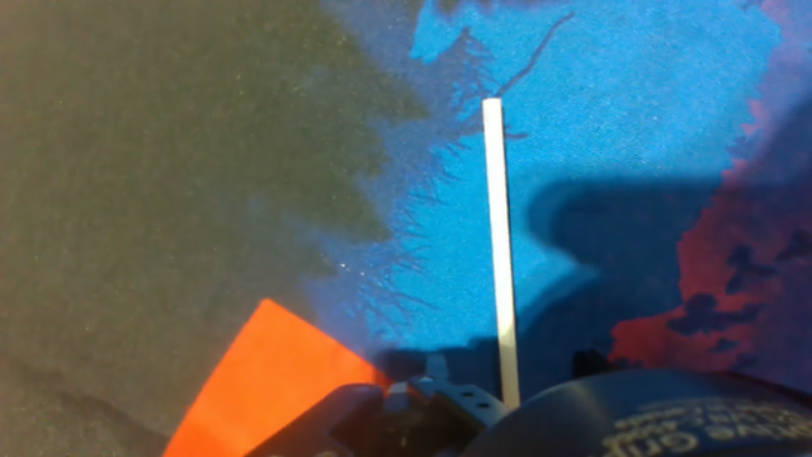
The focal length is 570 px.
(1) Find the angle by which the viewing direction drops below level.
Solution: approximately 87°
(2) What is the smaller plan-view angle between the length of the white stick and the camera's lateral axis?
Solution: approximately 86°
